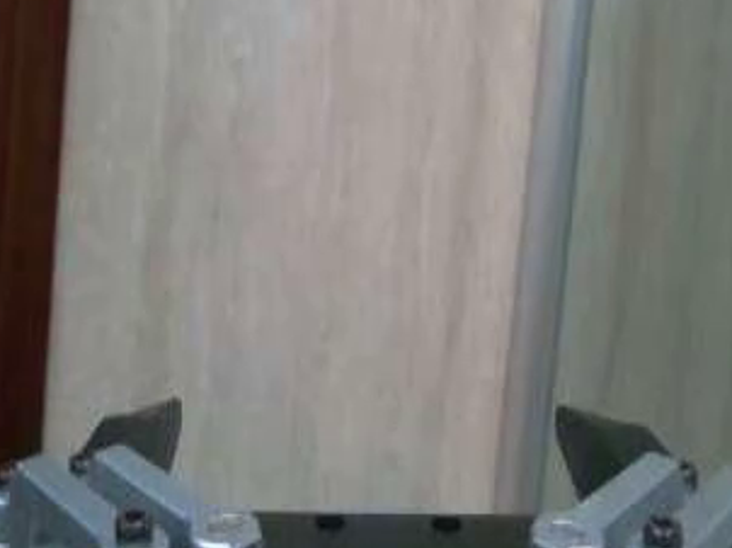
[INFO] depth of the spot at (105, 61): 60.4 centimeters.
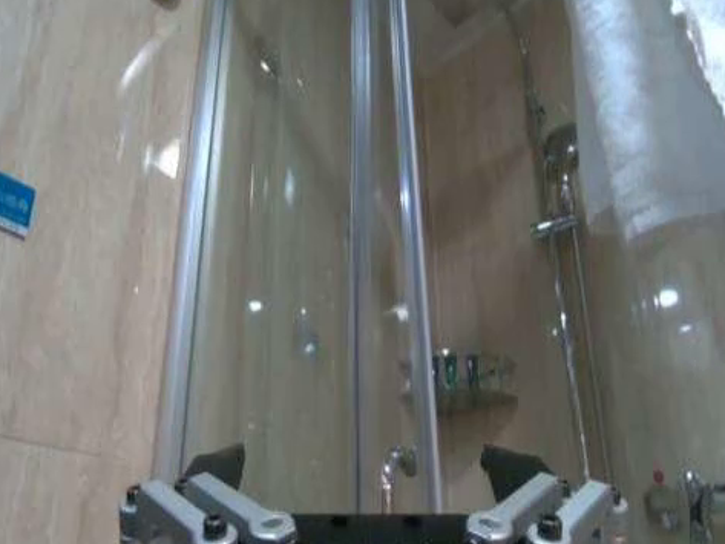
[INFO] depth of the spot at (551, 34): 153.0 centimeters.
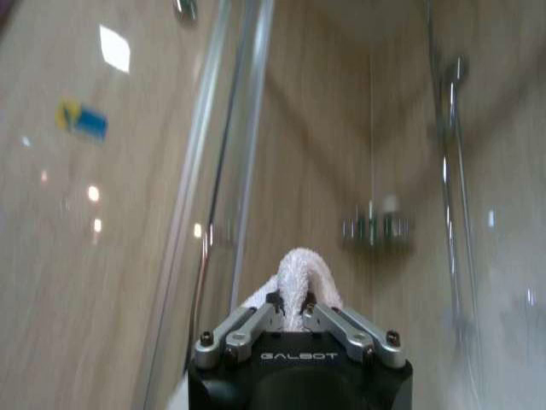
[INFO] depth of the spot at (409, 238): 114.6 centimeters.
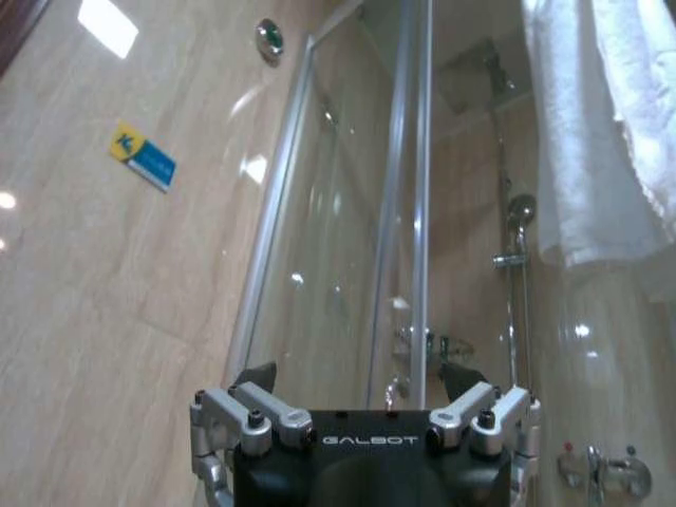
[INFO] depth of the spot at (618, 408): 100.0 centimeters.
